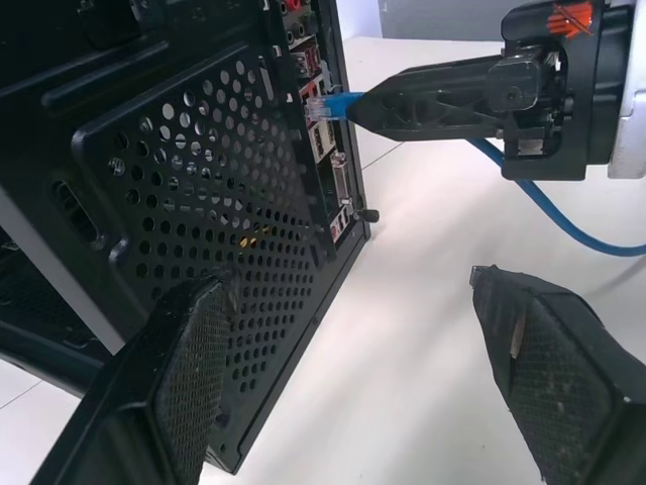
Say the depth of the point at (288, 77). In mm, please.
182 mm
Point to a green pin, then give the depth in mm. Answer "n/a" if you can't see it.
n/a
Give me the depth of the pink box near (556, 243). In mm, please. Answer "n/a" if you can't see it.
n/a
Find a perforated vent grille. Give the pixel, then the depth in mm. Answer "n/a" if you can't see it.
(201, 201), 146 mm
